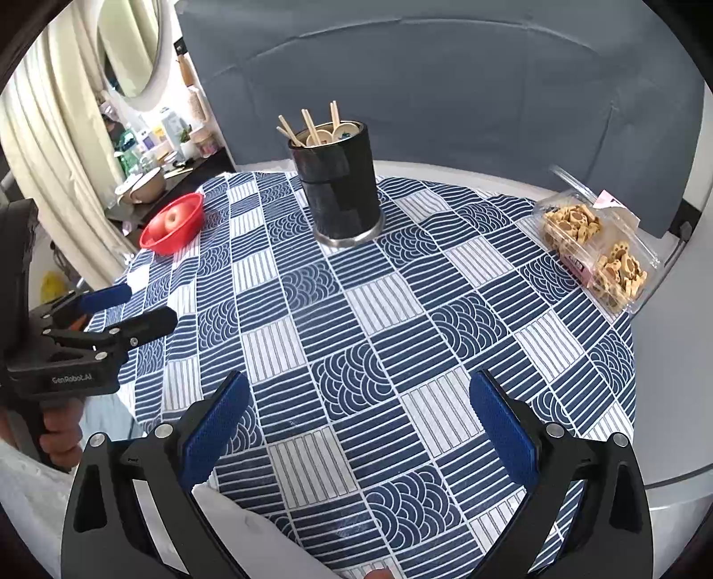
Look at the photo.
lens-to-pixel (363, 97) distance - 43.0 centimeters
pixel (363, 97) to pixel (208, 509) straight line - 66.8 centimeters
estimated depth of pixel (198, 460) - 6.5 centimeters
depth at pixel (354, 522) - 18.8 centimeters
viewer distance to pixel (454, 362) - 27.0 centimeters
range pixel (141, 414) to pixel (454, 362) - 42.6 centimeters
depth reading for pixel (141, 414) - 27.7 centimeters
